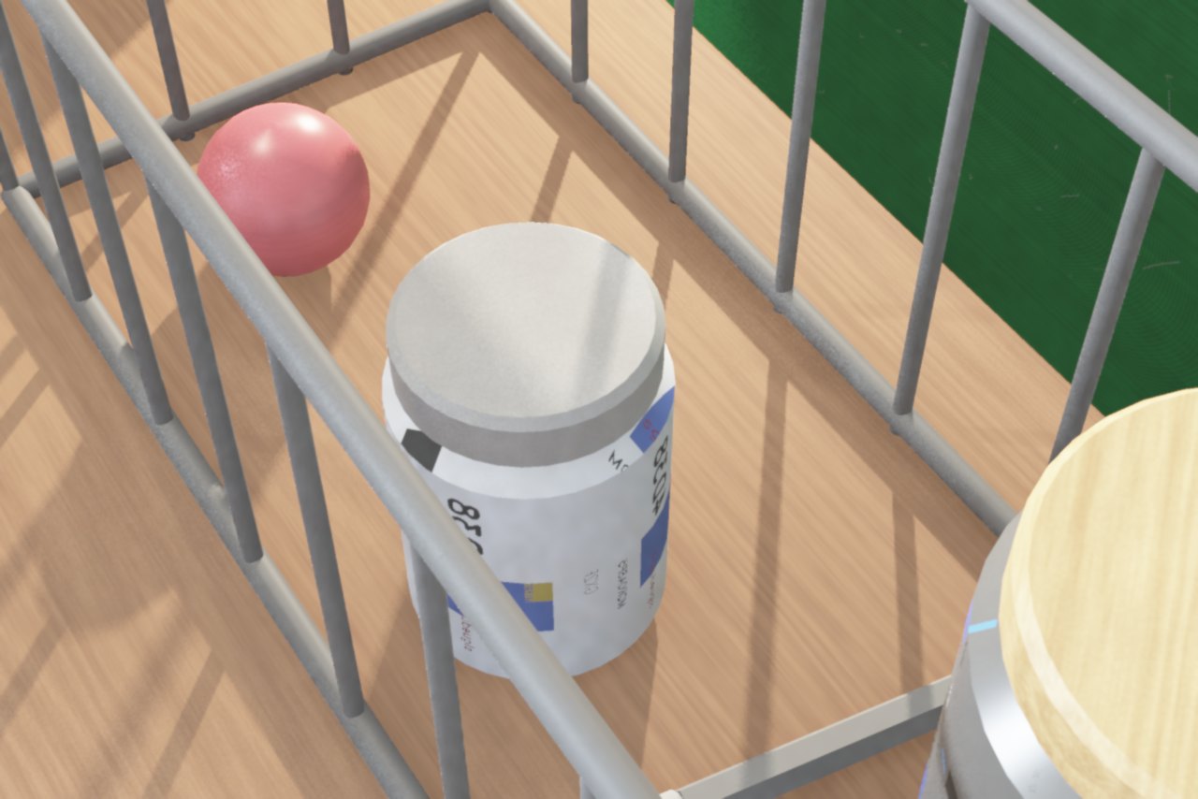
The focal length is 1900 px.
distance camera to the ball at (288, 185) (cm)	47.5
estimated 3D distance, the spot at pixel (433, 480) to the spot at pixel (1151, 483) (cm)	15.0
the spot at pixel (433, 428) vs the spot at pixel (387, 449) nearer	spot at pixel (387, 449)
